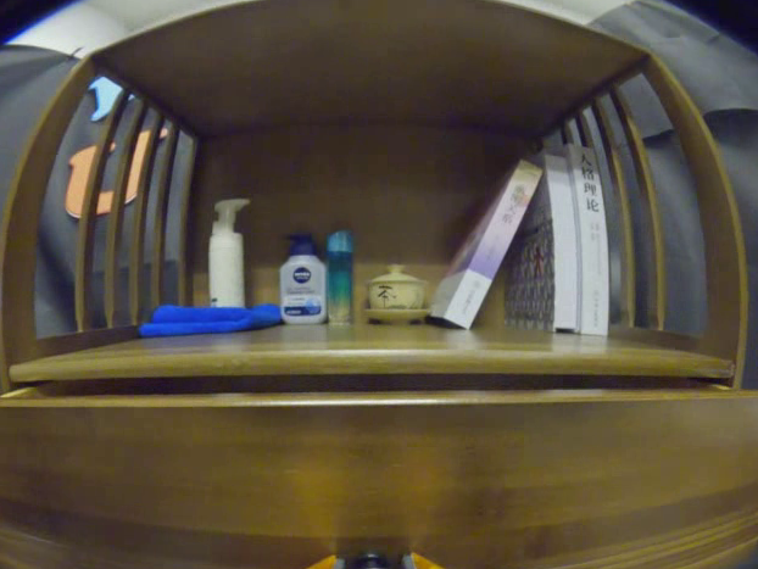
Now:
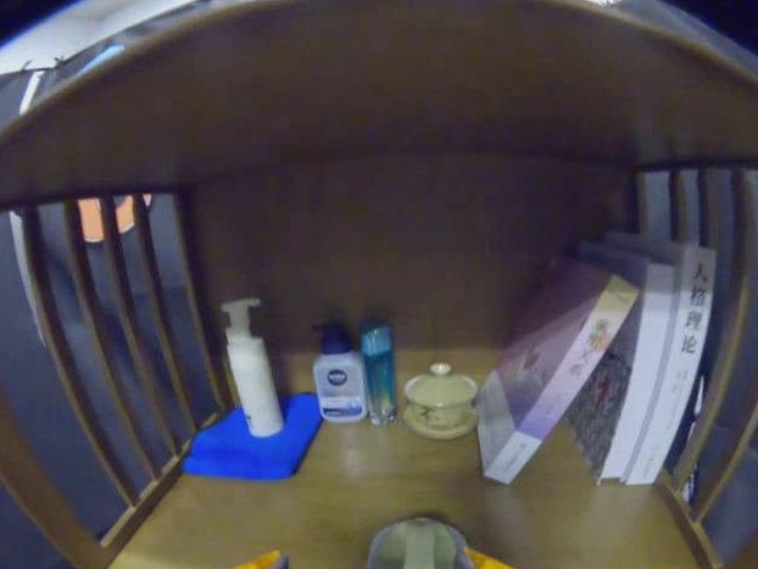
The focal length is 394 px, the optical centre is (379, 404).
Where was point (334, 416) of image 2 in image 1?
[295, 315]
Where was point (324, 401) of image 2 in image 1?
[287, 299]
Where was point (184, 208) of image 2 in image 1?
[198, 151]
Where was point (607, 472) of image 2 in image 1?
[559, 320]
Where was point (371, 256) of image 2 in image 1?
[341, 189]
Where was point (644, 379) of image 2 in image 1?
[565, 232]
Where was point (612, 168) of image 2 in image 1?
[525, 139]
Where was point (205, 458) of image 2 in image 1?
[162, 323]
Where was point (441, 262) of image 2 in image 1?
[395, 195]
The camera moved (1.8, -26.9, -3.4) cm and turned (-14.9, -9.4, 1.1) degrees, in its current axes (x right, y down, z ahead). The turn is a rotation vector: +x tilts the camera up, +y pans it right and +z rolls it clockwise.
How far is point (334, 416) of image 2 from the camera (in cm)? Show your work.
In image 1: (295, 315)
Lens distortion: too large to triangulate
Estimated depth: about 48.8 cm
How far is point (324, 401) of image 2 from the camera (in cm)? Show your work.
In image 1: (287, 299)
Lens distortion: too large to triangulate
Estimated depth: about 47.7 cm
